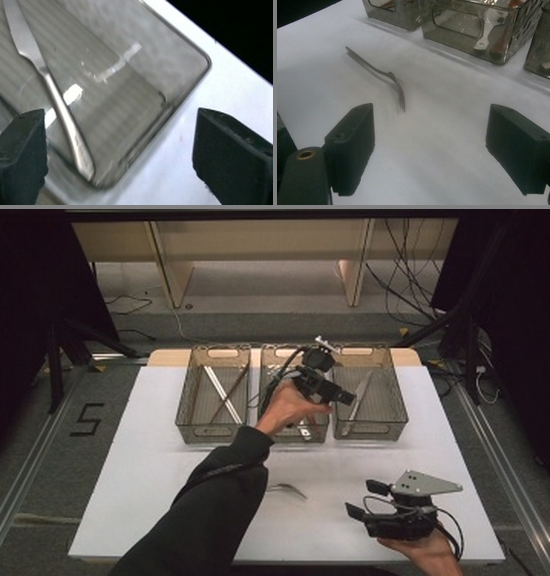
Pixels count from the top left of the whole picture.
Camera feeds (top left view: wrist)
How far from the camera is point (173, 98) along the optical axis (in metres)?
0.286

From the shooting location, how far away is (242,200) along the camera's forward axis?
8.0cm

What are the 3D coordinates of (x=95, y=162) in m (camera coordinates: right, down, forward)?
(-0.038, 0.055, 0.241)

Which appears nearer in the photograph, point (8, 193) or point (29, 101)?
point (8, 193)

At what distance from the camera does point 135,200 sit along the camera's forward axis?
0.241 metres

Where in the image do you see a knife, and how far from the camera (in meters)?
(44,74), 0.256 meters

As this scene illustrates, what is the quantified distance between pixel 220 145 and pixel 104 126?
0.594 feet

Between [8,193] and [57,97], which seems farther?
[57,97]

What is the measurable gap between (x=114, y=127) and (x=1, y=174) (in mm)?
203

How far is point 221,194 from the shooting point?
9.0cm

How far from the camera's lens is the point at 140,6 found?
0.252m

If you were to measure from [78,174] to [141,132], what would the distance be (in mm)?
125

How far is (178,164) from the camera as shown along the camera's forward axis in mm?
275

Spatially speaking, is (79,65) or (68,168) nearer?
(68,168)

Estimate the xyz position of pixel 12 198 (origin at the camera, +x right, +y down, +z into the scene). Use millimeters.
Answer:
(-32, 25, 65)

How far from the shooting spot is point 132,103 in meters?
0.286

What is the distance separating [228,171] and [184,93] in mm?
147

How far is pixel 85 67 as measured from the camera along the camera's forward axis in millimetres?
282
